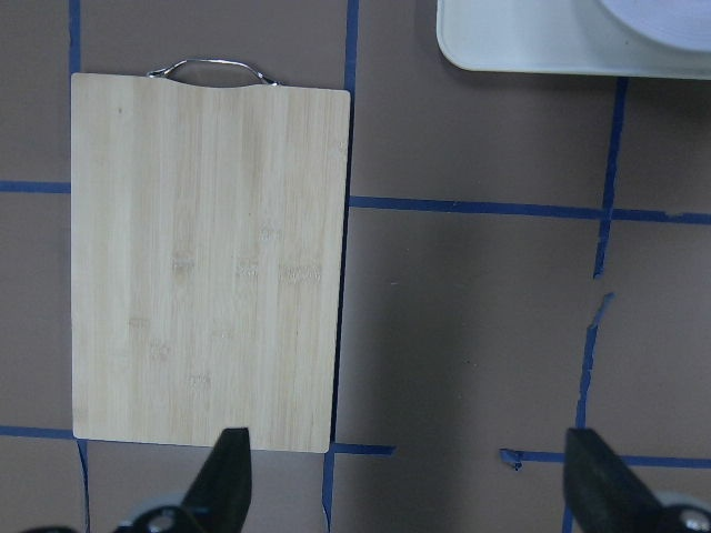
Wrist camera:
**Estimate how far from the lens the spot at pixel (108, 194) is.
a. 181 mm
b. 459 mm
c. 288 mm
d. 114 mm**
b

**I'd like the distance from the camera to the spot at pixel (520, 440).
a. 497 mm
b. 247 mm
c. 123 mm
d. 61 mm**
a

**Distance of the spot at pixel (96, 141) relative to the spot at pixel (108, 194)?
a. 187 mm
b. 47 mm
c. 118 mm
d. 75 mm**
b

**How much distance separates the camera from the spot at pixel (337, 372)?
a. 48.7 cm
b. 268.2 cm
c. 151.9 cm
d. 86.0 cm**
a

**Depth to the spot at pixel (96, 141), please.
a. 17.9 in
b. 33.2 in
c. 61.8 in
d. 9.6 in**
a

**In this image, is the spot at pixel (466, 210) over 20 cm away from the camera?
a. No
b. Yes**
b

